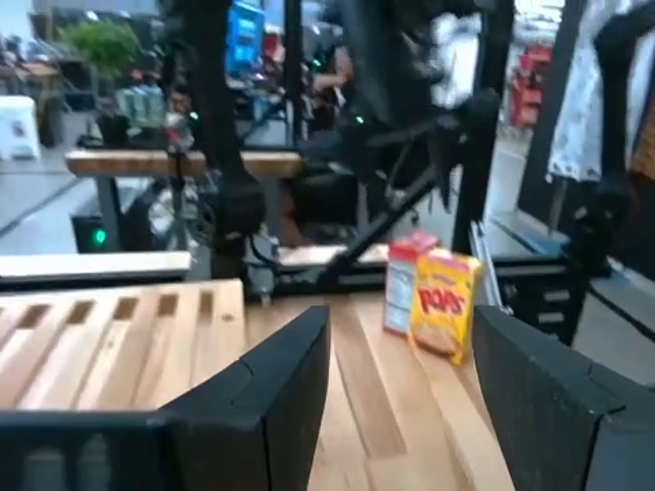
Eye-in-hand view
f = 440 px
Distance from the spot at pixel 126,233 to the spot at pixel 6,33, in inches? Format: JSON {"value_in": 176.3}
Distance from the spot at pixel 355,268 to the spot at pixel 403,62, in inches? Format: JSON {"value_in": 14.9}
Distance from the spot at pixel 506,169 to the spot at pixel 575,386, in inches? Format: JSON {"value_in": 210.1}
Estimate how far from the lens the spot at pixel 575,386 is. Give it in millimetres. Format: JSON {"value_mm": 63}
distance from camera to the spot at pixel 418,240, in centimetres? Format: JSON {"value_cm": 54.8}
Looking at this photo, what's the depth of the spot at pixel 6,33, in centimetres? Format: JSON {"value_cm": 484.4}
